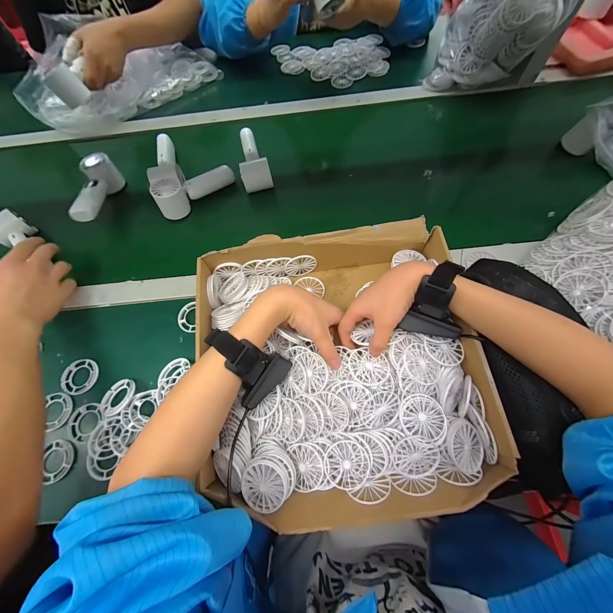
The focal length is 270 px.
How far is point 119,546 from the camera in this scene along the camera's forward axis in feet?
0.550

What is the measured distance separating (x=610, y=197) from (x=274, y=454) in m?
0.580

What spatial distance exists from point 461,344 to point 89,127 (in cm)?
89.9

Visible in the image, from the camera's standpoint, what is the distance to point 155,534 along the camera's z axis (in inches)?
6.98

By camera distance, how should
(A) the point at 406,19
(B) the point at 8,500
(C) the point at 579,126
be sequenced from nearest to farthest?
(B) the point at 8,500, (C) the point at 579,126, (A) the point at 406,19

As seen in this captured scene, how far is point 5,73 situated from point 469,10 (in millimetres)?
1350

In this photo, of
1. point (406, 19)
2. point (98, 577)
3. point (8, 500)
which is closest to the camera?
point (98, 577)

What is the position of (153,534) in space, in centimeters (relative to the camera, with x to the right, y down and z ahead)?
(-10.1, 15.0, 17.7)

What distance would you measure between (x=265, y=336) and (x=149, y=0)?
97.7cm

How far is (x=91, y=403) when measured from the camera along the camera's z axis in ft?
1.269

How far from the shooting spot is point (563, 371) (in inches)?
10.42

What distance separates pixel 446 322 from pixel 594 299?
211 millimetres

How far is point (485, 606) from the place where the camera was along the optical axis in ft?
0.605

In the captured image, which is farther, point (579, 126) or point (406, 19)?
point (406, 19)

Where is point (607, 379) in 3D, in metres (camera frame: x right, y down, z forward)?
(0.274, 0.066, 0.244)

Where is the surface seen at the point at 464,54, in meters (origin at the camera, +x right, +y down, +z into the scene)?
(0.327, -0.522, 0.554)

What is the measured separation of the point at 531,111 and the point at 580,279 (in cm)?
71.8

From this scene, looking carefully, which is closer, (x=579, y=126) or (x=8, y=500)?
(x=8, y=500)

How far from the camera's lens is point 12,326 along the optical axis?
13.17 inches

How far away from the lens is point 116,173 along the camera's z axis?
55.2 centimetres

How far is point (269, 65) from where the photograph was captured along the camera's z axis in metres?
0.701

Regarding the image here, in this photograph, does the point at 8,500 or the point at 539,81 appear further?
the point at 539,81

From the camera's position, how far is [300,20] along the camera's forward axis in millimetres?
722
